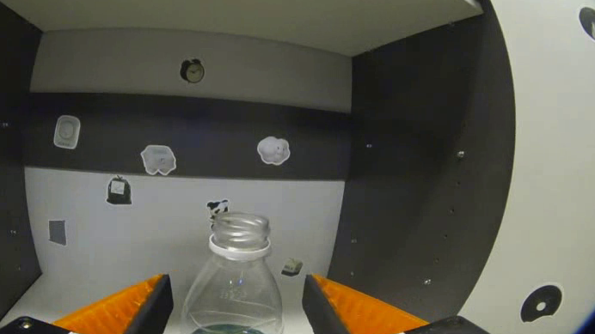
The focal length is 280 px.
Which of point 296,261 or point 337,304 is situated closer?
point 337,304

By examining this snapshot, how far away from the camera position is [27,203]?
239mm

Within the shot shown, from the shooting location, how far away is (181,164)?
322 millimetres

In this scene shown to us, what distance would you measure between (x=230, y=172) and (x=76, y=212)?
0.23 m

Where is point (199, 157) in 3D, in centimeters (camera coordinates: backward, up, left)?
(-32.9, 1.3, 12.3)

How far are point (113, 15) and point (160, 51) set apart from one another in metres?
0.09

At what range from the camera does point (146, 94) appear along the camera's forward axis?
0.29 meters

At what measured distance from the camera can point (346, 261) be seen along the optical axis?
15.32 inches

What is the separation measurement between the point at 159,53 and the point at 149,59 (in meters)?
0.02

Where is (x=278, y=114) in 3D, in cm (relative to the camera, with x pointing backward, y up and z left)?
(-36.0, 7.9, 2.4)

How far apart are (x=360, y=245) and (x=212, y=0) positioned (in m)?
0.39

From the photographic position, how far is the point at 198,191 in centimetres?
33.4

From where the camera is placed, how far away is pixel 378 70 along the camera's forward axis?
1.166ft

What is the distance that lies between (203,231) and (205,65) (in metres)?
0.25

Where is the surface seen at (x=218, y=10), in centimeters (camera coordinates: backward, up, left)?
(-25.7, 20.4, 8.0)

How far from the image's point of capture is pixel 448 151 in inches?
9.92

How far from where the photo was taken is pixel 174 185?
322 mm

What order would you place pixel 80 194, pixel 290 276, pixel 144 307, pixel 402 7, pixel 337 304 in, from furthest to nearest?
pixel 290 276 → pixel 80 194 → pixel 402 7 → pixel 337 304 → pixel 144 307

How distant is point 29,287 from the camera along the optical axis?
0.20 meters

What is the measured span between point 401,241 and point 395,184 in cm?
7.9

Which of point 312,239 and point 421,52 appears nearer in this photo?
point 421,52

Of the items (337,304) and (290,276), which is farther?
(290,276)

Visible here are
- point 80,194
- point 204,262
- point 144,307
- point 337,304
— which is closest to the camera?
point 144,307
